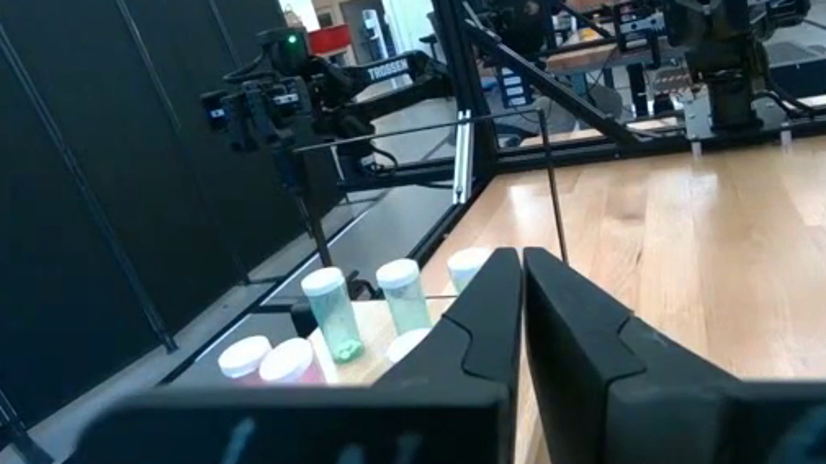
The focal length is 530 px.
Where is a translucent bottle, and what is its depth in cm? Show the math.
Location: (323, 285)
Edge pixels: (317, 270), (355, 357)
Apparent size = √((355 − 317)² + (357 − 270)²) = 95 px
Physical size ≈ 6.6 cm
Depth = focal length × physical size / apparent size = 530 × 6.6 / 95 = 36.8 cm
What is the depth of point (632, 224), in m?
0.555
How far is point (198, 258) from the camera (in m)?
2.824
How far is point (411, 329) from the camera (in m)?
0.352
